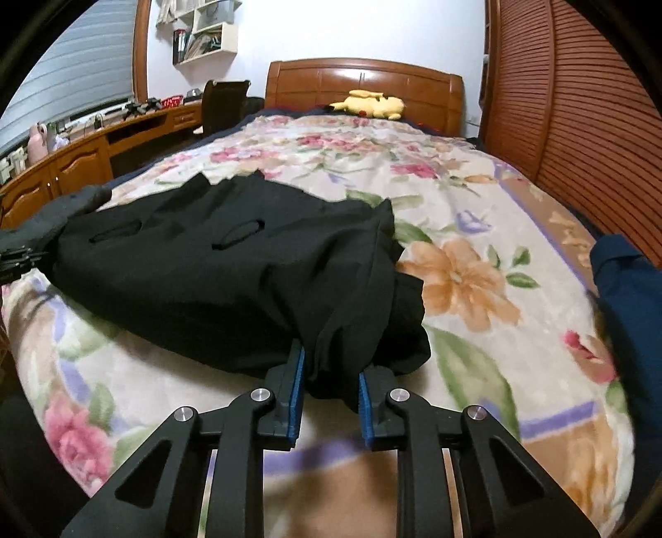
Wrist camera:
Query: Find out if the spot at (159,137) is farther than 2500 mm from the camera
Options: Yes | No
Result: No
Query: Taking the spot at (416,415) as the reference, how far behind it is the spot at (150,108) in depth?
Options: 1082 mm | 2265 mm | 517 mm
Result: 1082 mm
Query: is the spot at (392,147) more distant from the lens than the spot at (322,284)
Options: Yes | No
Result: Yes
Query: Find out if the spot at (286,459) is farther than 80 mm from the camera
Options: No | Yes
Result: Yes
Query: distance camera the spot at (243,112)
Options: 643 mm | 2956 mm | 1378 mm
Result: 1378 mm
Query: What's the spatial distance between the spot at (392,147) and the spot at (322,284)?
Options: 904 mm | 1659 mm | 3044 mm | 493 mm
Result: 904 mm
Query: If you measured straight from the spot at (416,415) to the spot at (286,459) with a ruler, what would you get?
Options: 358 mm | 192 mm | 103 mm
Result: 103 mm
